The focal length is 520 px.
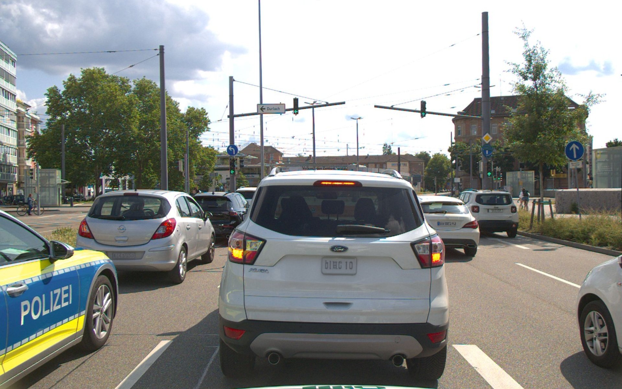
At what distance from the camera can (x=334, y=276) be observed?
3.60 m

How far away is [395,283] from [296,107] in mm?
24632

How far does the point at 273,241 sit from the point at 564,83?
1863cm

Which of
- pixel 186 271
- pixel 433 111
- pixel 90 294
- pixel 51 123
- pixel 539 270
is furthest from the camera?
pixel 51 123

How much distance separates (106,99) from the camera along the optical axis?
248ft

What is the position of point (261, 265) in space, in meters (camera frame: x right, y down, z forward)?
(-0.38, 0.49, 3.65)

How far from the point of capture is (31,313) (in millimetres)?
3584

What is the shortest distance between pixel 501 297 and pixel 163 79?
1746cm

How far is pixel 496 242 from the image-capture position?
53.5 ft

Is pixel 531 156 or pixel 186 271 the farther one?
pixel 531 156

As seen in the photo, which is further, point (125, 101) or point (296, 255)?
point (125, 101)

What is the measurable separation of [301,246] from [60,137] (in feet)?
272

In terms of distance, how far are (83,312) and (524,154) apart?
1864cm

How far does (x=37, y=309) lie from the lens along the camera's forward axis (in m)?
3.65

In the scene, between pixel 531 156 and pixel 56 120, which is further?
pixel 56 120

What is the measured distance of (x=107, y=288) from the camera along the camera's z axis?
16.4 feet

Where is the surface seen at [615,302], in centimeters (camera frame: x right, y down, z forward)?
(265, 94, 464)

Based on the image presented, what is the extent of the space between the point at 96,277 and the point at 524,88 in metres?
19.3

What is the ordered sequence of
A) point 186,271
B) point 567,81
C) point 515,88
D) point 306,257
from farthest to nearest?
point 515,88
point 567,81
point 186,271
point 306,257

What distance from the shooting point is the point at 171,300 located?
23.9 feet

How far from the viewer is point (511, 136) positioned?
2096cm

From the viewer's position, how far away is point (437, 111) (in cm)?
2851

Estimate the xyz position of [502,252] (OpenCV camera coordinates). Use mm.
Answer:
(4793, 1505, 13450)
